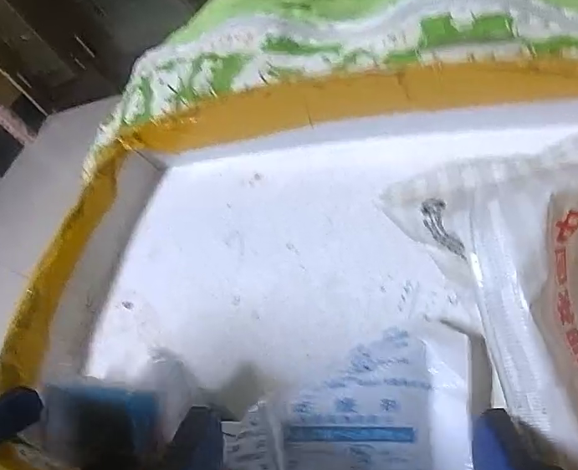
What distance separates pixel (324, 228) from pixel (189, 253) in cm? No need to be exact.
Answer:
8 cm
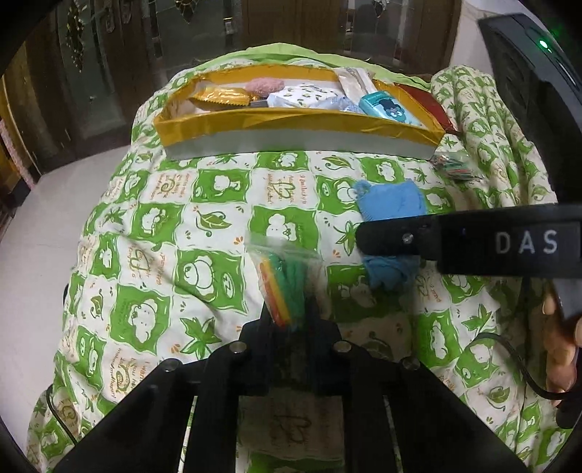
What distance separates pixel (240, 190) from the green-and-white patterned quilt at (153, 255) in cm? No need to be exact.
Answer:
8 cm
